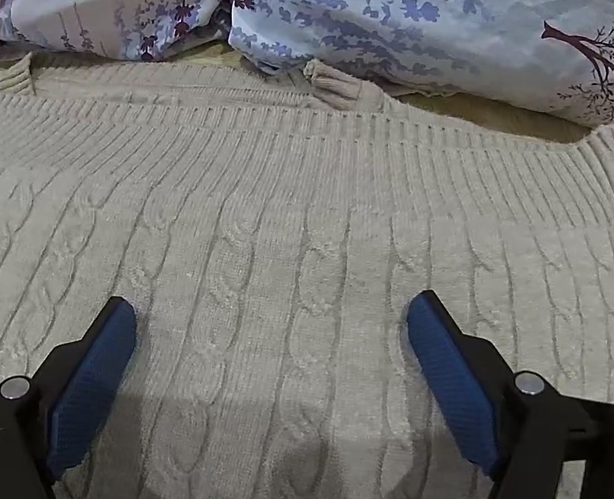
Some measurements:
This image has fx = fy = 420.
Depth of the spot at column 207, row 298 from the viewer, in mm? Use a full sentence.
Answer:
The spot at column 207, row 298 is at a depth of 116mm.
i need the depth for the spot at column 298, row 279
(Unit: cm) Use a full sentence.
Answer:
From the viewpoint of this photo, the spot at column 298, row 279 is 12.2cm away.
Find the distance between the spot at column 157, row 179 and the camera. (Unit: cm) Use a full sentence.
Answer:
The distance from the camera to the spot at column 157, row 179 is 14.5cm.
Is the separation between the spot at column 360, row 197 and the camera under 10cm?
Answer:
no
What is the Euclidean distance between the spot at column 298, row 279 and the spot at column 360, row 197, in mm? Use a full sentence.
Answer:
The actual distance between the spot at column 298, row 279 and the spot at column 360, row 197 is close to 42mm.
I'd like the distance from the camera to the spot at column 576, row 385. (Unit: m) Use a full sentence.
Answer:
The z-distance from the camera to the spot at column 576, row 385 is 0.106m.
